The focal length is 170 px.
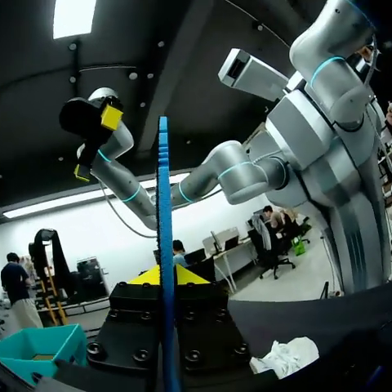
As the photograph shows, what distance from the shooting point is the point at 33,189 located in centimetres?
212.3

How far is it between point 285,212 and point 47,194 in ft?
15.69

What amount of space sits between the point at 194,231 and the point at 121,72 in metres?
3.21

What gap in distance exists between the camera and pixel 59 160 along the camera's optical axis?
8.092 ft

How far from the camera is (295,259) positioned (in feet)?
9.15

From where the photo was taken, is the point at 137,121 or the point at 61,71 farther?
the point at 137,121

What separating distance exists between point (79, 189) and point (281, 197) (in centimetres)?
308.7

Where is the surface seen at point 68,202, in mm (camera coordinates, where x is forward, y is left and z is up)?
(2444, 2220, -98)

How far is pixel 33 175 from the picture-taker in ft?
7.00

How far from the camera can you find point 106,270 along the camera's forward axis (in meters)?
2.52

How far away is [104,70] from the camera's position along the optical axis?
4.951 feet

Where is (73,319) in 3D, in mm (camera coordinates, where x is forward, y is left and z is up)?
(1805, 2000, -2155)

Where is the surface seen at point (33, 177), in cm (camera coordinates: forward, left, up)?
(213.2, 300.2, 39.7)

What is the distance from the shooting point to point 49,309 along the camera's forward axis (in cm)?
137.8

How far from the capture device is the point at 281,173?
1.928ft

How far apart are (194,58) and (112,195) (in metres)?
2.86

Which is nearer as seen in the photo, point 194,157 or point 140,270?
point 140,270

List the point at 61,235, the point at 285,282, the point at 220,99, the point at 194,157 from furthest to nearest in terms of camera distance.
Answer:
the point at 194,157
the point at 220,99
the point at 61,235
the point at 285,282

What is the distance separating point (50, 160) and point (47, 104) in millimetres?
1334

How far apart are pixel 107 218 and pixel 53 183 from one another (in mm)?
1297

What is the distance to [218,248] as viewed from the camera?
341.6 cm

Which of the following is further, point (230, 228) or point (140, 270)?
point (230, 228)

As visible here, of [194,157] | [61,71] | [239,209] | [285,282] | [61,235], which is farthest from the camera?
[239,209]
